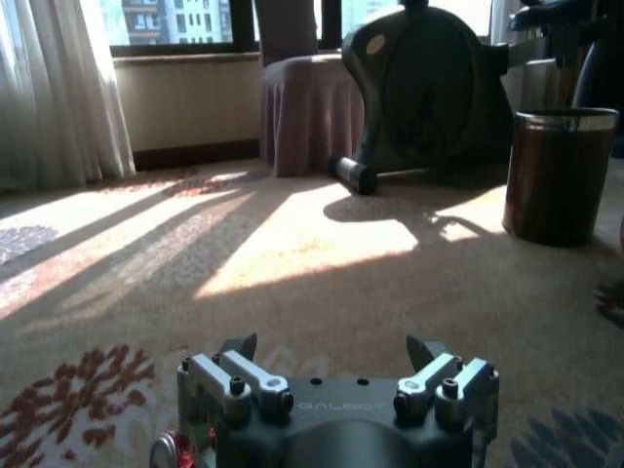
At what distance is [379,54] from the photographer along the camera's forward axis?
1.317 meters

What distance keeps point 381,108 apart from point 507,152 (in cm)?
71.0

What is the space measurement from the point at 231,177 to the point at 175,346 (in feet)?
3.768

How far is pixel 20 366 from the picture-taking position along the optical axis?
560 millimetres

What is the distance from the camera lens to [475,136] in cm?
150.6

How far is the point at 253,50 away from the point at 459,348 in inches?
78.37

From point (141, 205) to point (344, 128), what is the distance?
0.997 metres

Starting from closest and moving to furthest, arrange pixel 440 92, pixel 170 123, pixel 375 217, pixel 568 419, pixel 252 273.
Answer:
pixel 568 419, pixel 252 273, pixel 375 217, pixel 440 92, pixel 170 123

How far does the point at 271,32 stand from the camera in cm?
188.2

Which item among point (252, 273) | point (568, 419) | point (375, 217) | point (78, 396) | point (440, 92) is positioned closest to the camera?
point (568, 419)

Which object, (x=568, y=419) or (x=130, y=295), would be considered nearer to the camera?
(x=568, y=419)

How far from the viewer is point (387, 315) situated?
623 mm

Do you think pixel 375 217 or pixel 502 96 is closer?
pixel 375 217

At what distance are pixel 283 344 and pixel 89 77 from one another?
5.764 ft

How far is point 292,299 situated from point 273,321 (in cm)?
7.3

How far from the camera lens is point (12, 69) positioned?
61.85 inches

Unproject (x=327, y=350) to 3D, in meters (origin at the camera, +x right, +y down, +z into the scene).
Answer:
(0.019, 0.147, 0.553)

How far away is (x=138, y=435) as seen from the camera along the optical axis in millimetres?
433

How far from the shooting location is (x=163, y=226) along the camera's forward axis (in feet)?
3.588

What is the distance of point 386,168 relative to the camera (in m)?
1.457

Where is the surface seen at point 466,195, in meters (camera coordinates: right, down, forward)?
(0.570, -0.122, 1.197)

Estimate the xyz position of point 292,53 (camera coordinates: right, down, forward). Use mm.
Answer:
(-149, -850, 1933)

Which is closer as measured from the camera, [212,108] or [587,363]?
[587,363]
